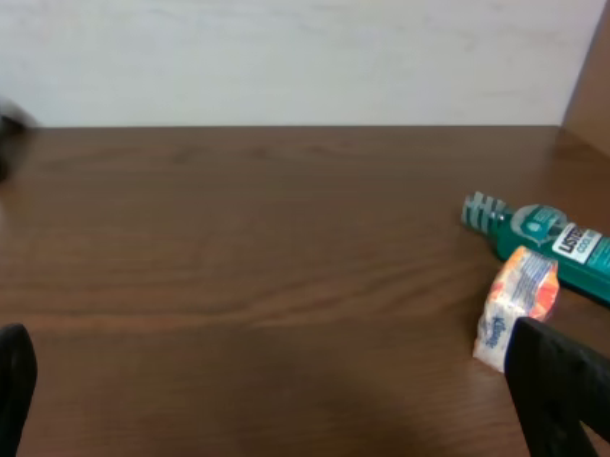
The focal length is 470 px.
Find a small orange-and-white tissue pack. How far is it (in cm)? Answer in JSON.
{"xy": [523, 288], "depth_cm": 29.9}
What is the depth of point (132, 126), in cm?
60.1
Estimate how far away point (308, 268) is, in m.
0.384
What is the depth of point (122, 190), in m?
0.470
